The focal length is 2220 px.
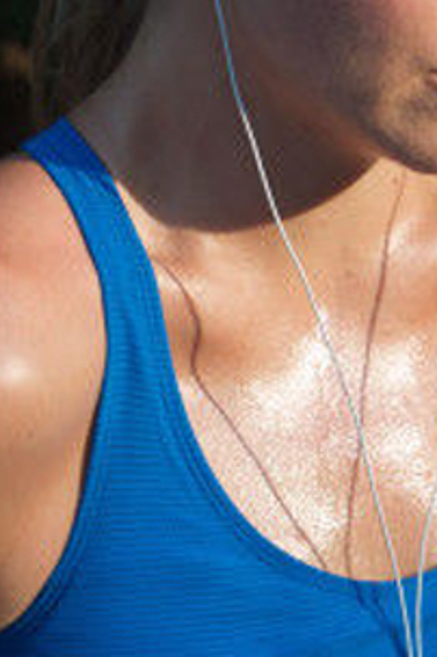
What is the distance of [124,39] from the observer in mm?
1764

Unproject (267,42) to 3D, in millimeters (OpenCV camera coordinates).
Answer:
(33, -197, 1525)

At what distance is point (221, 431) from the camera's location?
1563mm

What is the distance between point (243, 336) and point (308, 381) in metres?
0.06

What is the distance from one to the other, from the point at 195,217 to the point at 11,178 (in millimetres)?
150

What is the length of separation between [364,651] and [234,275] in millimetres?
295

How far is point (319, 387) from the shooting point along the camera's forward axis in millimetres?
1643

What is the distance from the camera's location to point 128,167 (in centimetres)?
158

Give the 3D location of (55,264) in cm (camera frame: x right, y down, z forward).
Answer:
(-11, -4, 149)

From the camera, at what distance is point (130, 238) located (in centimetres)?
154

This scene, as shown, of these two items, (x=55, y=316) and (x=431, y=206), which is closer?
(x=55, y=316)

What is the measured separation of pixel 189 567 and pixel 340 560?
5.2 inches

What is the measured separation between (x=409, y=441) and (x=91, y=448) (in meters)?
0.28

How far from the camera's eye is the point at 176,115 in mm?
1607

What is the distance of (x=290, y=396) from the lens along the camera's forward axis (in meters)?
1.63

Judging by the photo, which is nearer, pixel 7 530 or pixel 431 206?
pixel 7 530

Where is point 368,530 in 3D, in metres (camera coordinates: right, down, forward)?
(0.11, 0.14, 1.58)

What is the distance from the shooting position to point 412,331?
1.70 meters

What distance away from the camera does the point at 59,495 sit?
1.47 metres

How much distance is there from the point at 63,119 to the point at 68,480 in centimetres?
30
